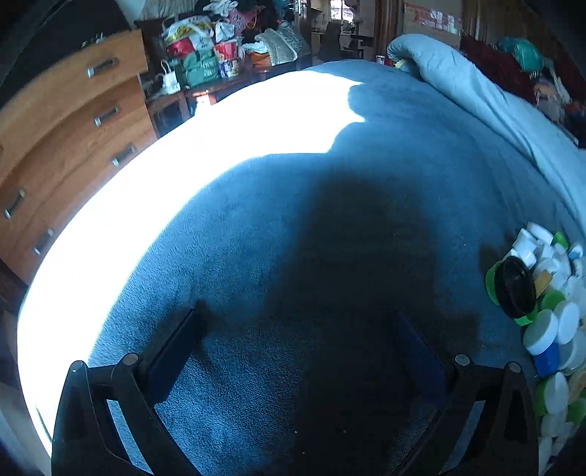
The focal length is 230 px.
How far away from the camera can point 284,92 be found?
0.309 m

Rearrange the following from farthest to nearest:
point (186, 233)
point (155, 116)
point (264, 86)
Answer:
point (155, 116) > point (264, 86) > point (186, 233)

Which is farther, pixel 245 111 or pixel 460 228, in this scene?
pixel 245 111

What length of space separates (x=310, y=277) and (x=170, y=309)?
7.3 centimetres

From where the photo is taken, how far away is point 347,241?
0.125m

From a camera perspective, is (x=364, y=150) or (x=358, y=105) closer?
(x=364, y=150)

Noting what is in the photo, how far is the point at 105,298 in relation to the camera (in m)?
0.098

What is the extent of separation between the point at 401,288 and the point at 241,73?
1303 millimetres

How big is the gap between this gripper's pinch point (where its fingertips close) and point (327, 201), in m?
0.071

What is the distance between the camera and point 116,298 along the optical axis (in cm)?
9.8

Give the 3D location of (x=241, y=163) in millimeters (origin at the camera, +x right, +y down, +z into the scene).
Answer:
(-44, -70, 174)

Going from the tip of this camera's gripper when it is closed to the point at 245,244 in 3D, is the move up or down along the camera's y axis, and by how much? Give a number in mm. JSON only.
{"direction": "up", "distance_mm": 37}

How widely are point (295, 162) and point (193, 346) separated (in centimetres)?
15.2

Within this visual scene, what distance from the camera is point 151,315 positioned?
0.095 m

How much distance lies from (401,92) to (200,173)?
1.576 ft

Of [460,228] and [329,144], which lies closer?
[460,228]

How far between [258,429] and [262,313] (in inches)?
2.09

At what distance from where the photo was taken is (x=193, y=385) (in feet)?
0.252

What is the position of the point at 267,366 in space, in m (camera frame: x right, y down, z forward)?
(-0.011, 0.050, 0.084)

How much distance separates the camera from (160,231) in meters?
0.129

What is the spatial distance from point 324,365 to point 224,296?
0.185 feet

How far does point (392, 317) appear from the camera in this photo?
0.095m

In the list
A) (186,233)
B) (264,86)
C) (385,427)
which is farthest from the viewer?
(264,86)

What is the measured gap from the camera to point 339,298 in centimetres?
10.4

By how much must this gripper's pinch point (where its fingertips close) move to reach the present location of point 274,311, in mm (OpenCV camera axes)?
(-8, -6, -30)

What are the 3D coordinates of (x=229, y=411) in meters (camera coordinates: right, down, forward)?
(-0.026, 0.067, 0.071)

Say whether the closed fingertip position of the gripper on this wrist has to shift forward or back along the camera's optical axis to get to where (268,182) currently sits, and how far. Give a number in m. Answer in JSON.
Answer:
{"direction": "forward", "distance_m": 0.027}
